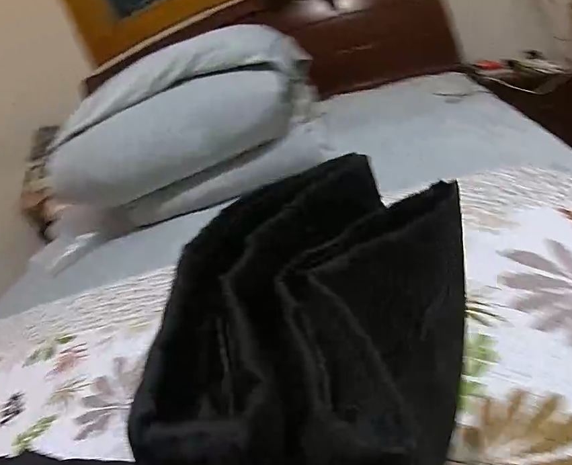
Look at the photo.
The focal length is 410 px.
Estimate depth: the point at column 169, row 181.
106.0 centimeters
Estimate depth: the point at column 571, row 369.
27.3 centimeters
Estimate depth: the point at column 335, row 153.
107.0 centimeters
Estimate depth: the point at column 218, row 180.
104.3 centimeters
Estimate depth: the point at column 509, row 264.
43.1 centimeters
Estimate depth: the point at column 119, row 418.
47.0 centimeters
